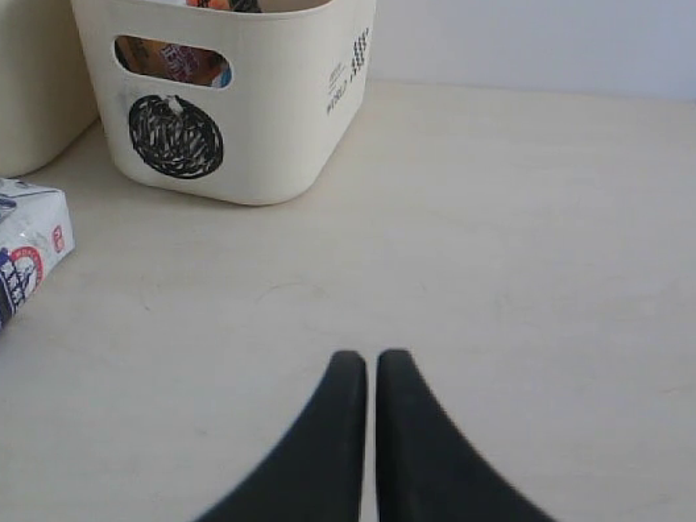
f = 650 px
Operator: How far does the arm still need to advance before the fingertips are even with the circle bin at pixel [28, 94]? [m]
Robot: 0.348
Operator: State the lateral offset of the circle bin at pixel [28, 94] with respect to the gripper tips. [m] Count left as positive.
Robot: 0.235
